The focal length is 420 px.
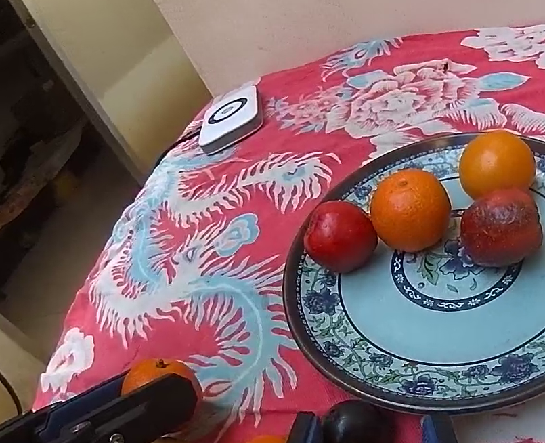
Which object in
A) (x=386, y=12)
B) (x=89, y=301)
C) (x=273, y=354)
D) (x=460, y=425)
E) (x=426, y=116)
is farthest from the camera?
(x=386, y=12)

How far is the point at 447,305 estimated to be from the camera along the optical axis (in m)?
0.15

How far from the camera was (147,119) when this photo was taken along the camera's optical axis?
5.081ft

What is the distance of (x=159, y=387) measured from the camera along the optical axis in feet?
0.44

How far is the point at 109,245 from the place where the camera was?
0.35m

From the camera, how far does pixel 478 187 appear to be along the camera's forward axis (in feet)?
0.53

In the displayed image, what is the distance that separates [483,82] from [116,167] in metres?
2.52

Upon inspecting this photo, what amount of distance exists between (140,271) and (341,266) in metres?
0.17

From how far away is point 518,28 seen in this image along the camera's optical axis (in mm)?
319

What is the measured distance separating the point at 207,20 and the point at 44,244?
2.44 meters

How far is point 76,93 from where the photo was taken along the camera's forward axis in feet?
4.45

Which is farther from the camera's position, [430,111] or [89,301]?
[89,301]

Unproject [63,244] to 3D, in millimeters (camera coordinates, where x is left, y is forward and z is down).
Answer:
(1209, 2183, 64)

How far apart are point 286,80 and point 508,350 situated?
0.36 meters

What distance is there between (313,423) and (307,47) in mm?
401

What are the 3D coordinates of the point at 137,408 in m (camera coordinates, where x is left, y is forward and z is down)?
(0.048, 0.126, 0.059)

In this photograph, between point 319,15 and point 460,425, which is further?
point 319,15

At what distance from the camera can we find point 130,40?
148.4 centimetres

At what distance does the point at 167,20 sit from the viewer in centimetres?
44.2

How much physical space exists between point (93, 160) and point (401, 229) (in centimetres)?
308.5

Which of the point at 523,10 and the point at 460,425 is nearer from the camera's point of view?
the point at 460,425

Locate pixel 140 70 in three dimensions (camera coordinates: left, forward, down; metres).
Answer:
(0.540, 1.523, -0.609)

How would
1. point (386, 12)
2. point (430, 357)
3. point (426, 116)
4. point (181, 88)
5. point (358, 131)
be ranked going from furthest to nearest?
1. point (181, 88)
2. point (386, 12)
3. point (358, 131)
4. point (426, 116)
5. point (430, 357)
